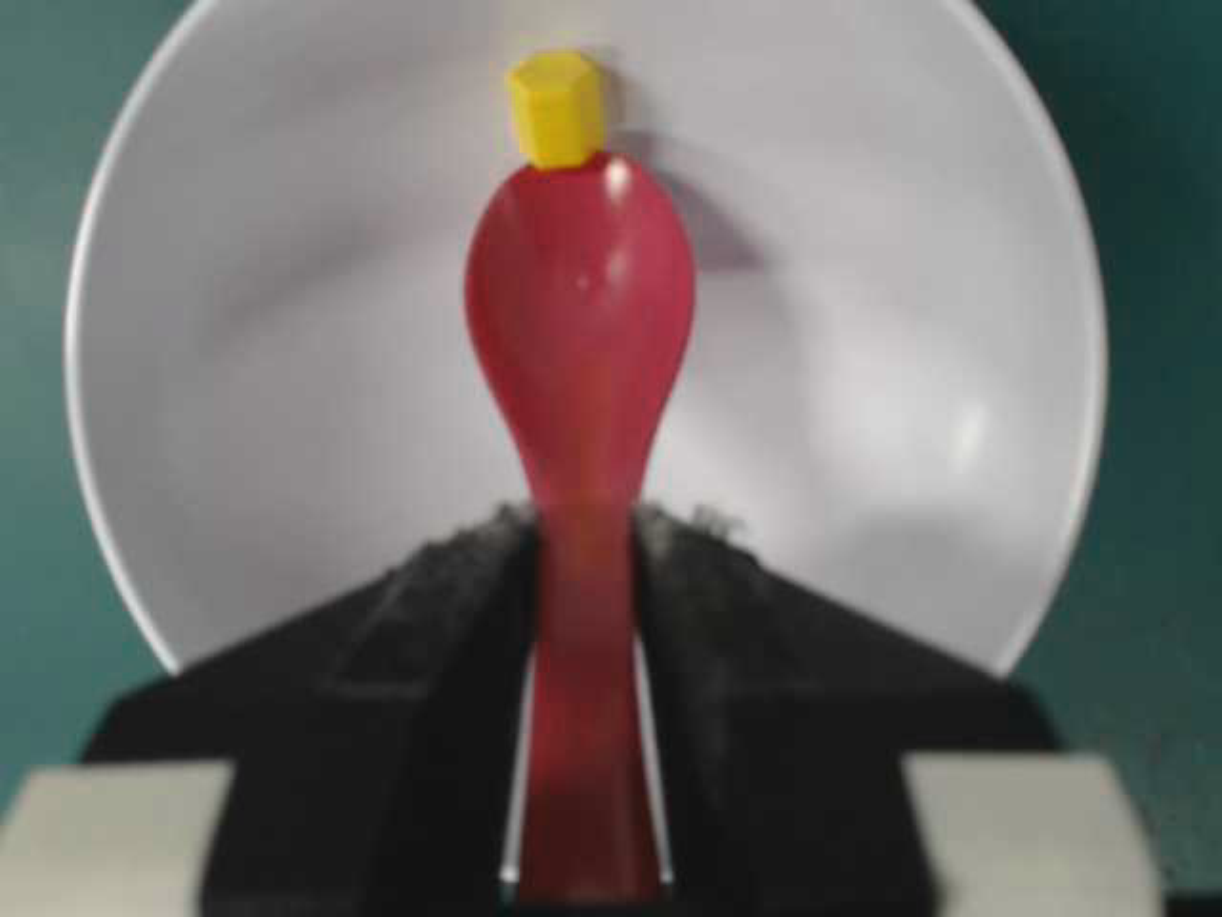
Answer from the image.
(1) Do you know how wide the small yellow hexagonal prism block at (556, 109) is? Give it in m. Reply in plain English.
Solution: To grasp the small yellow hexagonal prism block at (556, 109), the gripper must open about 0.015 m.
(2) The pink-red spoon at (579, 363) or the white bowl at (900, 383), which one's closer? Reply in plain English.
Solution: In the comparison between the white bowl at (900, 383) and the pink-red spoon at (579, 363), the closer to the camera is the pink-red spoon.
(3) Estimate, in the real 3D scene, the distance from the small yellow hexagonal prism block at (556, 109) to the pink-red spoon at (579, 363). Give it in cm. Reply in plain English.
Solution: Measured in 3D, the distance from the small yellow hexagonal prism block at (556, 109) to the pink-red spoon at (579, 363) is 4.2 cm.
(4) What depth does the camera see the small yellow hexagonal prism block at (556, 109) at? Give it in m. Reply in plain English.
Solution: Measured from the camera, the small yellow hexagonal prism block at (556, 109) is 0.189 m away.
